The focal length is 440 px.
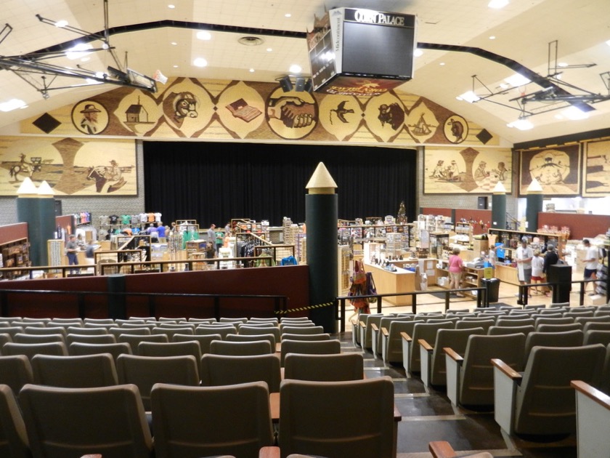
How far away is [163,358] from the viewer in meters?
2.64

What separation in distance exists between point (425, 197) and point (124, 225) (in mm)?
15765

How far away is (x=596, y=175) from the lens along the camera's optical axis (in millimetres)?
20219

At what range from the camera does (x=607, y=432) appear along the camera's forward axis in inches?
80.8

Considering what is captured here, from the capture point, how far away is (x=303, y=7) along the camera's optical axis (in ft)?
40.3

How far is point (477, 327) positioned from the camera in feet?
14.1

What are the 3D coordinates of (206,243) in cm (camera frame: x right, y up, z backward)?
(-344, -49, -1548)

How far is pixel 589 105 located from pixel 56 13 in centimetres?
1751

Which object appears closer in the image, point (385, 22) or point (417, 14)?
point (385, 22)

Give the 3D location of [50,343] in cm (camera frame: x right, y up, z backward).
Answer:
(-182, -82, -316)

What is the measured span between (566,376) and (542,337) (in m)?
0.54

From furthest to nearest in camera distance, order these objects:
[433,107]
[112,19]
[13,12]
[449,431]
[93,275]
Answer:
[433,107] → [112,19] → [13,12] → [93,275] → [449,431]

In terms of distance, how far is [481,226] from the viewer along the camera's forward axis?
18.2 meters

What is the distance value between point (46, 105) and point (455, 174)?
20.3m

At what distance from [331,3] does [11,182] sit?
15186mm

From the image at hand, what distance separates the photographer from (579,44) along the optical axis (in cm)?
1409

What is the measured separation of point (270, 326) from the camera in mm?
4996

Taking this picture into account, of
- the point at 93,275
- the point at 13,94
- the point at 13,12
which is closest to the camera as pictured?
the point at 93,275

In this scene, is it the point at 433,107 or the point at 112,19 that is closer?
the point at 112,19

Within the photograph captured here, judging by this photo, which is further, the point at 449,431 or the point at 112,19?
the point at 112,19

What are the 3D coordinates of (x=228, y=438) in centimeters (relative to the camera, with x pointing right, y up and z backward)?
(-33, -91, -192)

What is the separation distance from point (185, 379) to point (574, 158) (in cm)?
2358

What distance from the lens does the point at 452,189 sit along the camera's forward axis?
2506 centimetres
